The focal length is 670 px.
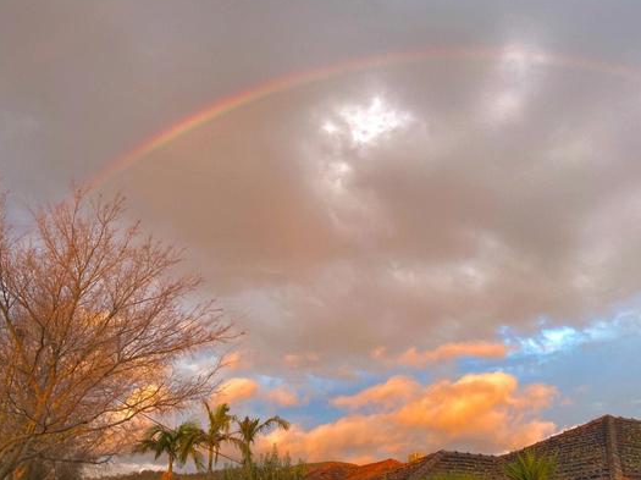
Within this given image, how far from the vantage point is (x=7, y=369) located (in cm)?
1161

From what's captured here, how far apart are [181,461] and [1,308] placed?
111 ft

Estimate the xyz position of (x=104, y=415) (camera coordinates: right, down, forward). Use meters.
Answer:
(-4.30, 3.49, 13.41)

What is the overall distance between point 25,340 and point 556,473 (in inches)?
494

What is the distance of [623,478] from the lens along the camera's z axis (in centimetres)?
1609

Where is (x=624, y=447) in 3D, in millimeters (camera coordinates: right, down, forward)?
(8689, 5926, 19192)

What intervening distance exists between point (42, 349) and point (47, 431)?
1.35 metres

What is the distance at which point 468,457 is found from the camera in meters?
26.3

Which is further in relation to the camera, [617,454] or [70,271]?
[617,454]

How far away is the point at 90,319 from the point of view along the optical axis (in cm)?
1237

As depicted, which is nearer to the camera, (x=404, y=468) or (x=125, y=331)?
(x=125, y=331)

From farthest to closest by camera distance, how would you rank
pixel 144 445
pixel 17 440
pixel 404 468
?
1. pixel 404 468
2. pixel 144 445
3. pixel 17 440

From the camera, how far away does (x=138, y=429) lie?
1439 cm

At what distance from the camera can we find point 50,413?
12.0 m

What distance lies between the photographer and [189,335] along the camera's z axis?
1266 cm

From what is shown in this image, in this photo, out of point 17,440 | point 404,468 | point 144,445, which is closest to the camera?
point 17,440

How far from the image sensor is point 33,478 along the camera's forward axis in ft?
88.7

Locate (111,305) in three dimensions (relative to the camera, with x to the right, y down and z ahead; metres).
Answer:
(-3.86, 1.22, 12.43)

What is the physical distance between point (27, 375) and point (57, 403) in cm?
72

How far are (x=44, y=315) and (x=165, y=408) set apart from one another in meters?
2.82

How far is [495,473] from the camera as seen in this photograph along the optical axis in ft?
75.5

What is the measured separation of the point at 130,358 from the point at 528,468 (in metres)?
8.57

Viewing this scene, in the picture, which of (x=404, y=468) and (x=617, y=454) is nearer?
(x=617, y=454)
